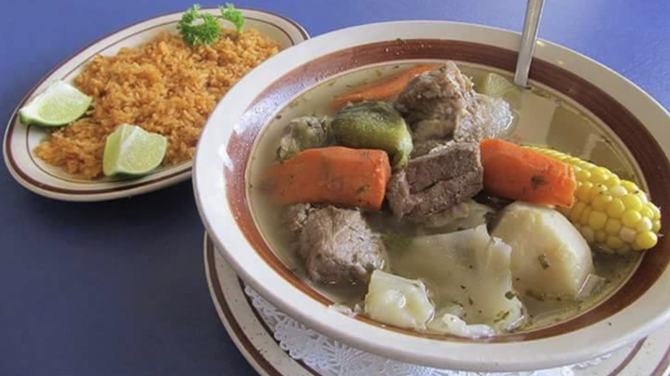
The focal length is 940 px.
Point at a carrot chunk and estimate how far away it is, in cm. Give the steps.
Location: (331, 178)
Opposite edges: (266, 179), (390, 175)
Apparent size = √((390 - 266)² + (179 - 175)²) = 124 px
Actual size ≈ 5.5 cm
Depth = focal length · actual size / apparent size = 940 · 5.5 / 124 = 41.7 cm
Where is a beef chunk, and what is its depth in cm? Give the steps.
Location: (448, 110)
Opposite edges: (395, 102), (510, 118)
Apparent size = √((510 - 395)² + (118 - 102)²) = 116 px
Actual size ≈ 5.5 cm
Depth = focal length · actual size / apparent size = 940 · 5.5 / 116 = 44.6 cm
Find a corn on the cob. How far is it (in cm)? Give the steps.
Location: (610, 209)
Opposite edges: (531, 147), (653, 246)
Apparent size = √((653 - 531)² + (246 - 147)²) = 157 px
Actual size ≈ 6.7 cm
Depth = focal length · actual size / apparent size = 940 · 6.7 / 157 = 40.1 cm
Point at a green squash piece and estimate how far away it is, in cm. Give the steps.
Location: (374, 130)
Opposite edges: (336, 116), (411, 145)
Apparent size = √((411 - 336)² + (145 - 116)²) = 80 px
Actual size ≈ 3.7 cm
Depth = focal length · actual size / apparent size = 940 · 3.7 / 80 = 43.5 cm
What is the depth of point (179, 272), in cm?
45.1
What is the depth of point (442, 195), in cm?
41.7
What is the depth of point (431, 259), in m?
0.405
